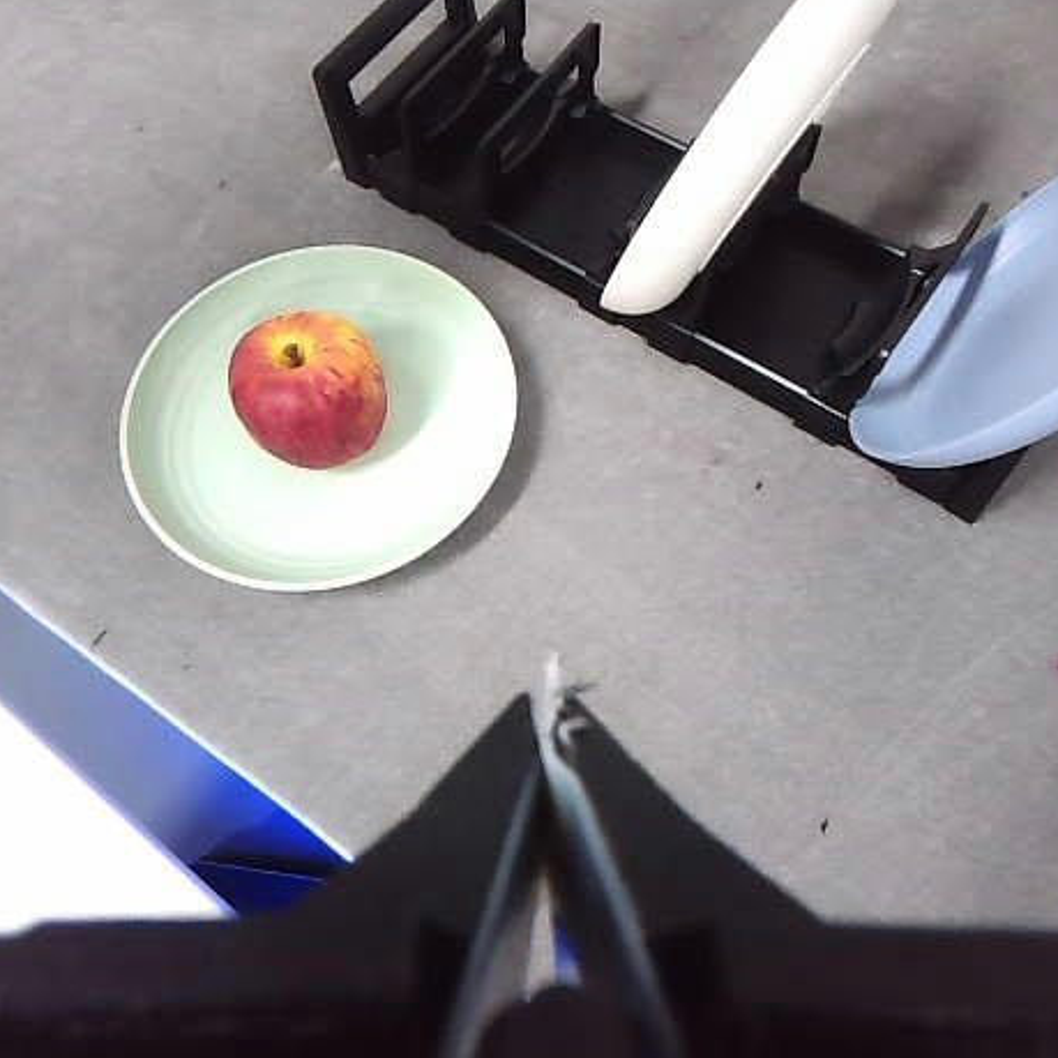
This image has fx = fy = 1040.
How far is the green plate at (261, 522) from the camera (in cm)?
52.1
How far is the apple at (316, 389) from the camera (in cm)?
47.7
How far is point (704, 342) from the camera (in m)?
0.526
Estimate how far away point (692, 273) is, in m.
0.454
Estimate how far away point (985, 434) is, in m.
0.390
